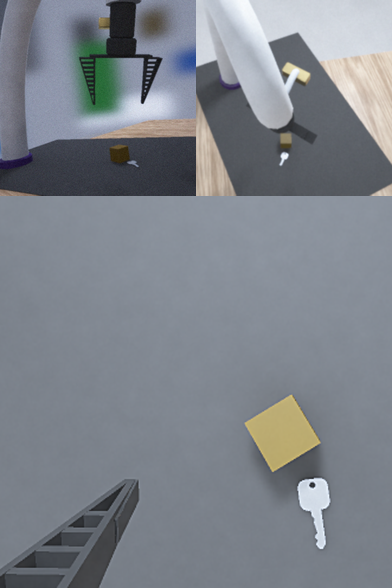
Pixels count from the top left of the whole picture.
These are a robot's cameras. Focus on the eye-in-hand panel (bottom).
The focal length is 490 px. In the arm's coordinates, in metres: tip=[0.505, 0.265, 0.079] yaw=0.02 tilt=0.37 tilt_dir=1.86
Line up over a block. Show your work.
Block: pixel (282, 433)
Where the gripper would land: (299, 459)
Offset right in the image: about -0.010 m
Offset up in the image: about 0.017 m
Image right, in the arm's axes = (cos(yaw), sin(yaw)) = (cos(0.02), sin(0.02)) = (1.000, 0.020)
Image up, in the arm's axes = (-sin(yaw), cos(yaw)) = (-0.020, 1.000)
Move = offset right * image right + offset up * image up = -0.010 * (1.000, 0.020) + 0.017 * (-0.020, 1.000) = (-0.010, 0.017) m
Goal = tip + move = (0.505, 0.265) + (-0.010, 0.017) = (0.495, 0.282) m
Distance to move = sqrt((-0.010)^2 + 0.017^2) = 0.01972 m
Lined up already (within 0.02 m)? 0.01972 < 0.02, so yes
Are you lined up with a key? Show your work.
Key: pixel (315, 503)
Where the gripper would land: (299, 459)
Offset right in the image: about 0.010 m
Offset up in the image: about -0.026 m
Image right, in the arm's axes = (cos(yaw), sin(yaw)) = (cos(0.02), sin(0.02)) = (1.000, 0.020)
Image up, in the arm's axes = (-sin(yaw), cos(yaw)) = (-0.020, 1.000)
Move = offset right * image right + offset up * image up = 0.010 * (1.000, 0.020) + (-0.026) * (-0.020, 1.000) = (0.011, -0.026) m
Goal = tip + move = (0.505, 0.265) + (0.011, -0.026) = (0.516, 0.239) m
Distance to move = sqrt(0.011^2 + (-0.026)^2) = 0.028 m
Lined up (within 0.02 m)? 0.028 >= 0.02, so no
